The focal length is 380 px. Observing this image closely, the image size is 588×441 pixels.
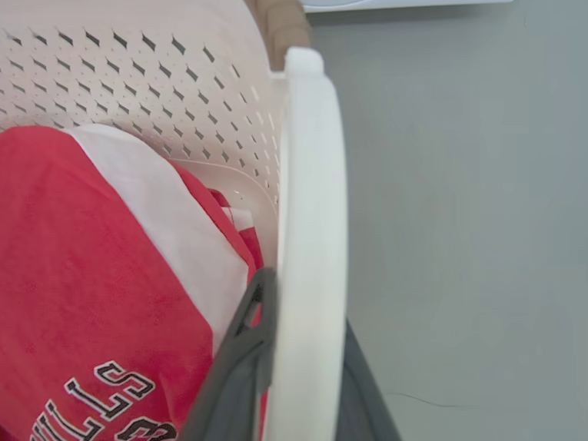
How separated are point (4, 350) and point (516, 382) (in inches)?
9.79

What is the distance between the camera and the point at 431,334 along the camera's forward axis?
0.219m

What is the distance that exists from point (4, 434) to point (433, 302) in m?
0.222

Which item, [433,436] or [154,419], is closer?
[154,419]

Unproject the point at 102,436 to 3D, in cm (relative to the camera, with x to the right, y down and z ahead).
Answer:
(-7.1, 8.1, 13.8)

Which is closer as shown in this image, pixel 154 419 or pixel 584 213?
pixel 154 419

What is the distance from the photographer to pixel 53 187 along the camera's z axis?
0.165 metres

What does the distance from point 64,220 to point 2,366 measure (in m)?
0.061

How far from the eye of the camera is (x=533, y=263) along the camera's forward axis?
21.9cm

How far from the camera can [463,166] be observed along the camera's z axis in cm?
22.5

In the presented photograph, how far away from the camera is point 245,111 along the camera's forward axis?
0.514 ft

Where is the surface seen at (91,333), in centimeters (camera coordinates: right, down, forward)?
(-7.7, 4.3, 14.2)

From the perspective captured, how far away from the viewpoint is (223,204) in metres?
0.194

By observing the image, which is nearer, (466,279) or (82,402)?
(82,402)

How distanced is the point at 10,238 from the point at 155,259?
0.208 ft

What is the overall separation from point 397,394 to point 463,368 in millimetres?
40

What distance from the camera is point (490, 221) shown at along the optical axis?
0.223m

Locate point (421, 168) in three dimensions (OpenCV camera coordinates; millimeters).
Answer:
(77, -31, 227)

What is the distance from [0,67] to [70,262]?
0.299 feet

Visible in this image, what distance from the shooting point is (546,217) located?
22.0 centimetres

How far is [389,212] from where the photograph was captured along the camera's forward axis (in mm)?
227
